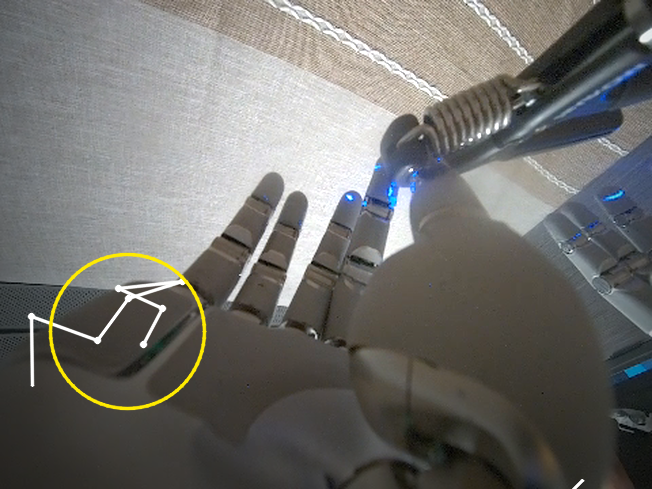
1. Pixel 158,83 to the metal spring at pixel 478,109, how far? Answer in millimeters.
391 mm.
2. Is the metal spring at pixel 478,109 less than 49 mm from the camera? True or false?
False.
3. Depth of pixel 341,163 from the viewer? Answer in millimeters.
516 mm.
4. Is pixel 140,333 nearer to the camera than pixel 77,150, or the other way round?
Pixel 140,333.
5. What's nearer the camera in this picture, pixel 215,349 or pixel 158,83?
Pixel 215,349.
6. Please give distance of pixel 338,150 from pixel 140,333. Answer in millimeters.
468 mm.
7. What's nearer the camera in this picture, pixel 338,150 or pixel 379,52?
Pixel 379,52.
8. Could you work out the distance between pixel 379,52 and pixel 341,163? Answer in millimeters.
157 mm.
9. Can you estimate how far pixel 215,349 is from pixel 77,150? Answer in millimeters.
475 mm.
